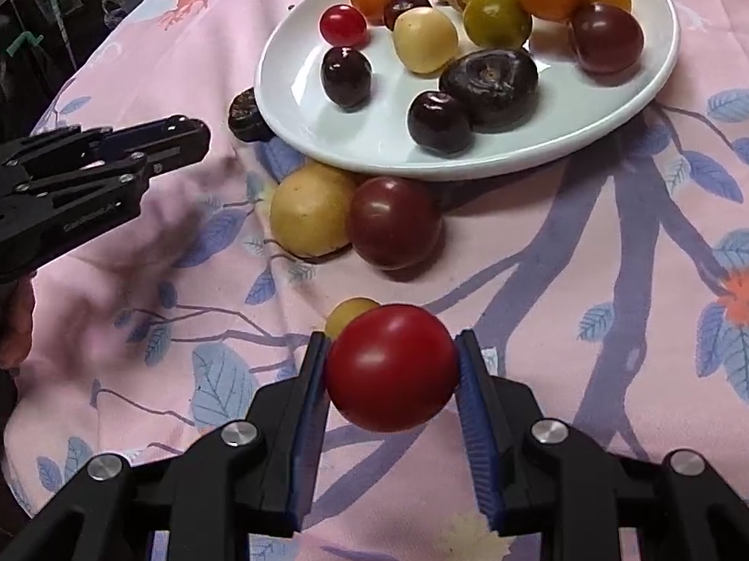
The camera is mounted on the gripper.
Measure the width of the dark red fruit at (396, 222) from the image. Use cm. 3.9 cm
How far would I have to move to get from the dark red fruit at (396, 222) to the big yellow fruit at (311, 211) in a straight line in cm? 4.3 cm
I'd like the distance from the camera to the plate. Use cm. 18.5 cm
Find the depth of the big yellow fruit at (311, 211). Use cm. 20.1 cm
Tell me how far it is between the plate at (659, 67) and the red tomato at (392, 367). Use cm. 18.5 cm
Please identify which of the red tomato and the dark red fruit at (396, 222) is nearest the camera. The red tomato
